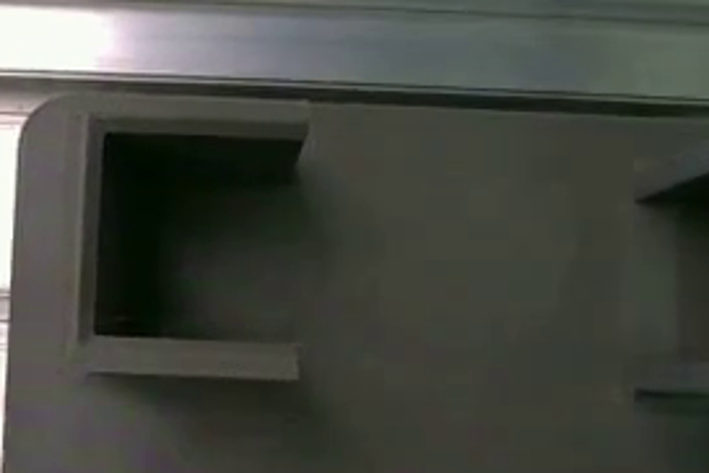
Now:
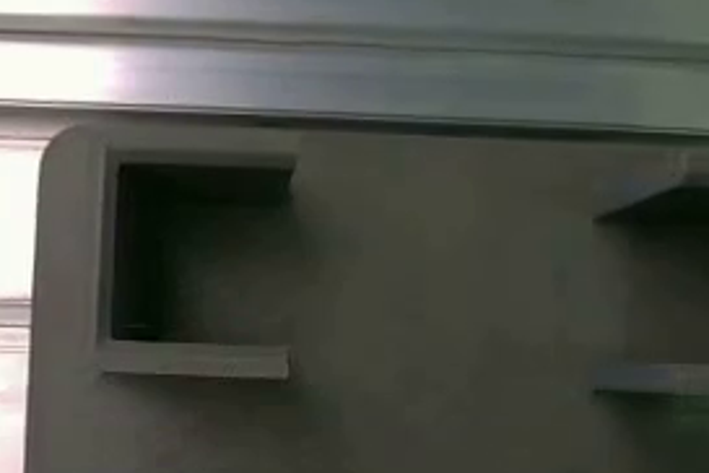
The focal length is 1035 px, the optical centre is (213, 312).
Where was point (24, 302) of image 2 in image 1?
[2, 294]
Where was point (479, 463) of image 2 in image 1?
out of view
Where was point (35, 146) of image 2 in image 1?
[13, 121]
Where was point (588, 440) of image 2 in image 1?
[631, 448]
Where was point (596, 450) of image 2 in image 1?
[640, 459]
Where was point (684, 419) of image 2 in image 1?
out of view
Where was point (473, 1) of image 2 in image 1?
out of view
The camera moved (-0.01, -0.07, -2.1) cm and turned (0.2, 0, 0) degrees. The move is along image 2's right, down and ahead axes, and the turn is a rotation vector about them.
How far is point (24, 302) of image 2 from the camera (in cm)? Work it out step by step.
Match in image 1: (2, 294)
Lens distortion: small
Without the rotation = (2, 294) rotated by (-0.2, 0, 0) degrees = (2, 298)
Parallax in x = 2 - 24 = -22 px
Pixels from centre = 2 - 213 = -211 px
Depth = (focal length × move right - pixels from centre × move ahead) / parallax = (1035 × (-0.01) - (-211) × (-2.1)) / (-22) = (-10.35 - 443.1) / (-22) = -453.45 / (-22) = 20.6 cm
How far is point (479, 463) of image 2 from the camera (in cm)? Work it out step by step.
Match in image 1: out of view, so can't triangulate
Estimated depth ≈ 19.8 cm
